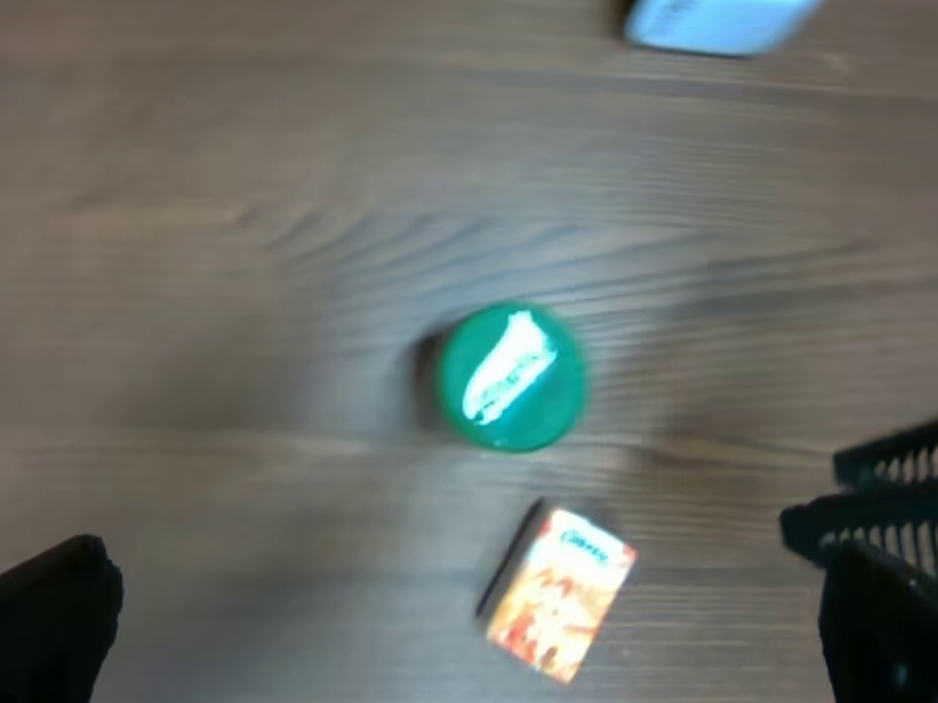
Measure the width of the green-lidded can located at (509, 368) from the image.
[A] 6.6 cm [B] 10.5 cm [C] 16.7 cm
A
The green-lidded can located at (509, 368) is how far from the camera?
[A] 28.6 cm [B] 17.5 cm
A
